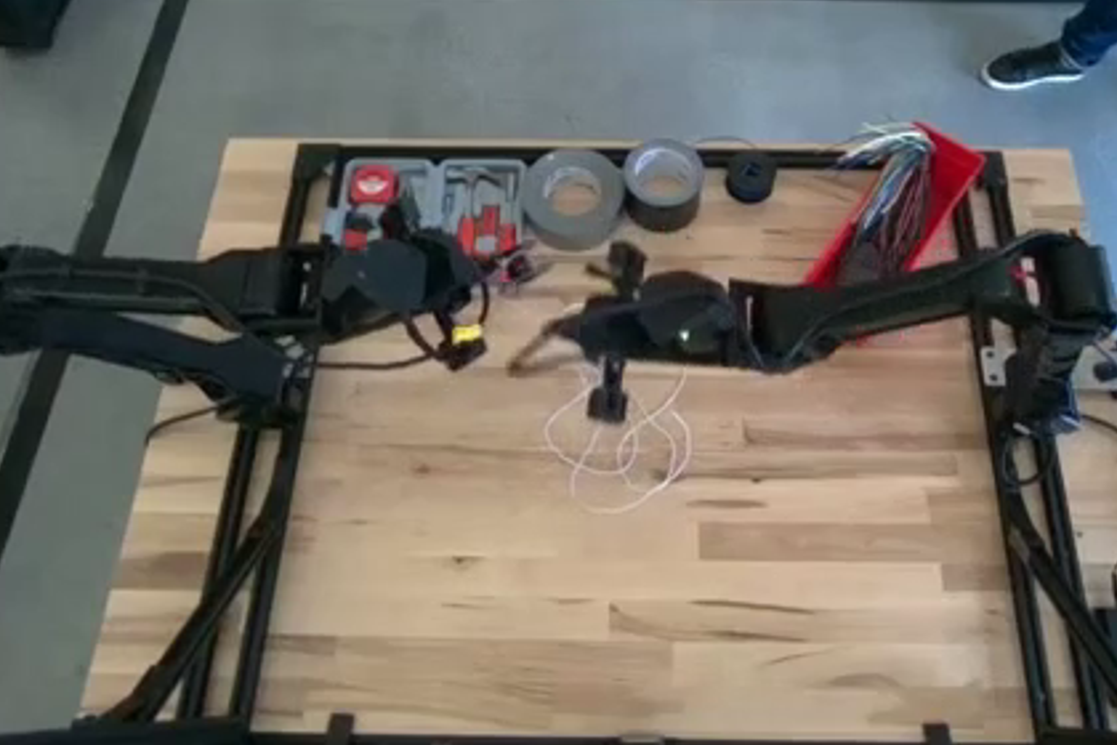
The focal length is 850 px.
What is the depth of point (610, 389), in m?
0.824
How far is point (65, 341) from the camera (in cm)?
78.4
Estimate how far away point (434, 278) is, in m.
0.796
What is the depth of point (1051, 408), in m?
0.909
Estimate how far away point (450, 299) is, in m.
0.846
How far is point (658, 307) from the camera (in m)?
0.740
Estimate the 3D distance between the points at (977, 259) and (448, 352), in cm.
50.2
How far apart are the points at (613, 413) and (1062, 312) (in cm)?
40.8
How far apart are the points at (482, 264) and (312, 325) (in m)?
0.216
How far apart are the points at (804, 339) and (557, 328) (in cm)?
26.5
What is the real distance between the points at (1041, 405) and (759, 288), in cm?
35.9
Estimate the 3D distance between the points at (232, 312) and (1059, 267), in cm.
69.8
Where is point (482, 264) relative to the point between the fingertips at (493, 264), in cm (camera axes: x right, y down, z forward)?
-0.8, 0.1, -2.0
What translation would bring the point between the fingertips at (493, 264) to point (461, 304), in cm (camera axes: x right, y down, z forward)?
-2.0, 4.3, -6.9
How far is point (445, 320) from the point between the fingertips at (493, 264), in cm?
9.9
